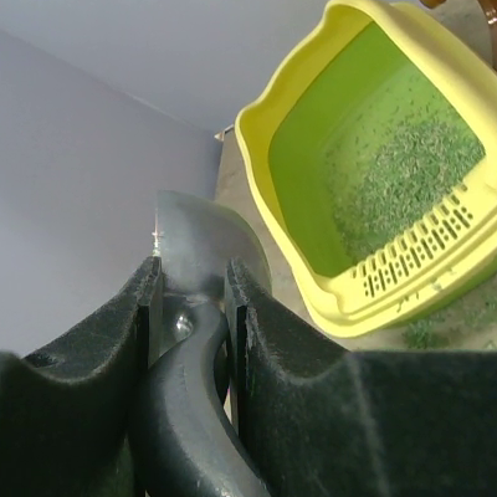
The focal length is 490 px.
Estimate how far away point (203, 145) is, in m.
1.057
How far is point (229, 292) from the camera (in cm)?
13.0
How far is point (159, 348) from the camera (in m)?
0.126
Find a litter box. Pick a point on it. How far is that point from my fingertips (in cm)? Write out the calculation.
Where the fingertips would meet: at (194, 268), depth ≈ 15.0 cm
Litter box: at (379, 78), depth ≈ 65.5 cm
Forward = object depth - fingertip depth = 65.5 - 15.0 = 50.5 cm
Right of the fingertips ≈ 24.5 cm
Down from the fingertips ≈ -20.1 cm
Total distance = √(forward² + right² + down²) = √(50.5² + 24.5² + (-20.1)²) = 59.6 cm
